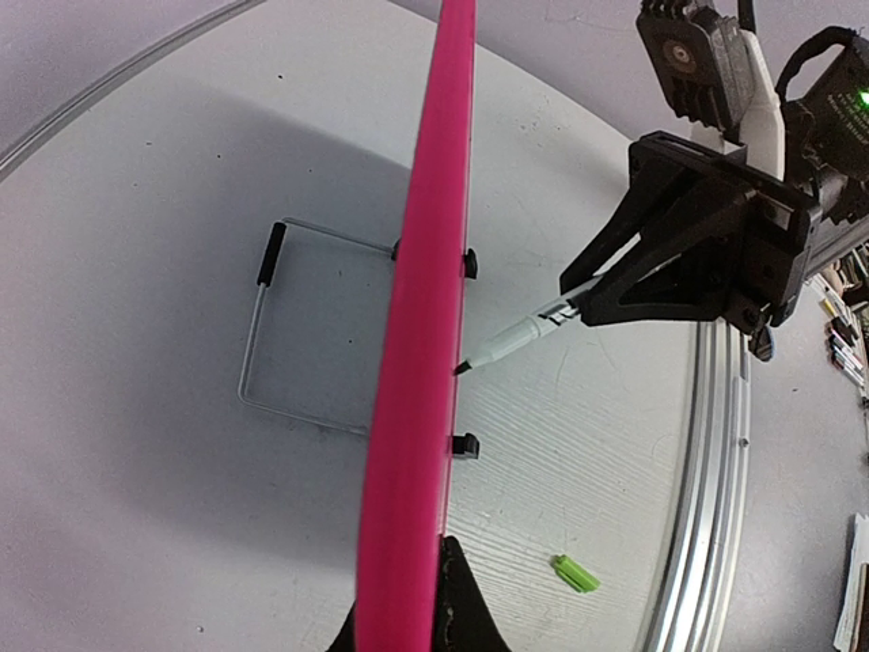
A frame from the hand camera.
Question: wrist view, how much up or down to line the jaws with the green marker cap near x=584, y=583? A rough figure will do.
Answer: down: 228 mm

Question: Is the green marker cap near x=584, y=583 further left than the gripper is? Yes or no?
Answer: no

